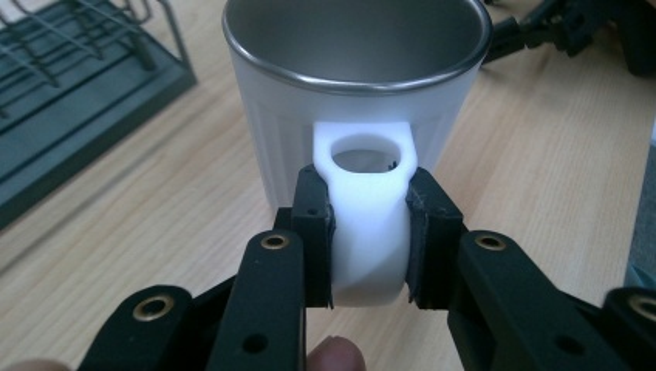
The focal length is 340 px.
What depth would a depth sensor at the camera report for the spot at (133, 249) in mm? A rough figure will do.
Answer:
~179 mm.
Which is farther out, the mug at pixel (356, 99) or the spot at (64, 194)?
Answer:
The spot at (64, 194).
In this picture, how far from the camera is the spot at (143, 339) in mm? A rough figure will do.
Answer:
~53 mm.
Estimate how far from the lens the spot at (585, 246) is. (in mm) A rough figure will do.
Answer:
~187 mm.
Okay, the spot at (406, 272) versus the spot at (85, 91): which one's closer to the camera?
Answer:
The spot at (406, 272).
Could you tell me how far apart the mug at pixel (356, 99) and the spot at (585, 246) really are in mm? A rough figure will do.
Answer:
~175 mm.
